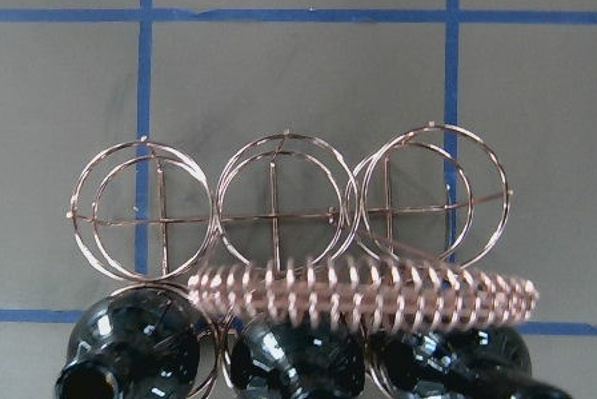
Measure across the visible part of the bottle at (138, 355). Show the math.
Physical size ≈ 6.9 cm
Edge pixels: (68, 353), (198, 358)
Size in the image = √((198 - 68)² + (358 - 353)²) = 130 px
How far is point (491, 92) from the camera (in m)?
0.474
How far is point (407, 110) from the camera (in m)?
0.477
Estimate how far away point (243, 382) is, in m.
0.329
